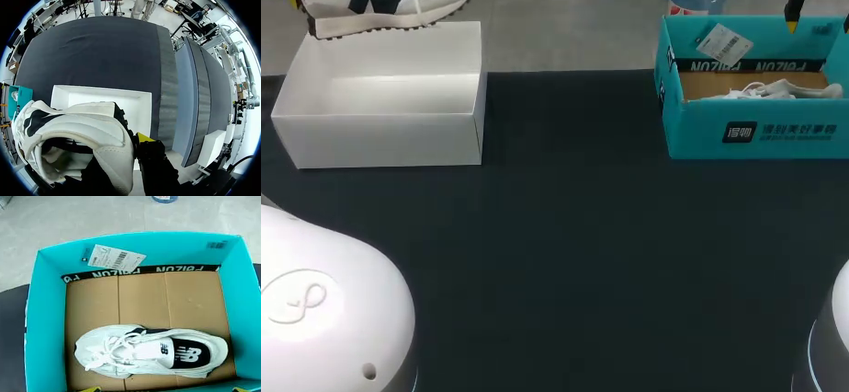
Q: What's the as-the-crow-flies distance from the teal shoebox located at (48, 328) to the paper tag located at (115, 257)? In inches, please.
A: around 7.8 inches
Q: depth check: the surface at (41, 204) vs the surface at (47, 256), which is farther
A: the surface at (41, 204)
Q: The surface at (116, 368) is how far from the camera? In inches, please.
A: around 11.8 inches
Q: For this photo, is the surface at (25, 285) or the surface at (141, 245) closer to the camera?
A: the surface at (141, 245)
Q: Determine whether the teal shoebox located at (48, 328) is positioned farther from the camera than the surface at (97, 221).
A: no
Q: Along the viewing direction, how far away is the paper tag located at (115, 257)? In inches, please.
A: around 14.7 inches
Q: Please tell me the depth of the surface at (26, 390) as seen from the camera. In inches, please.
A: around 14.7 inches
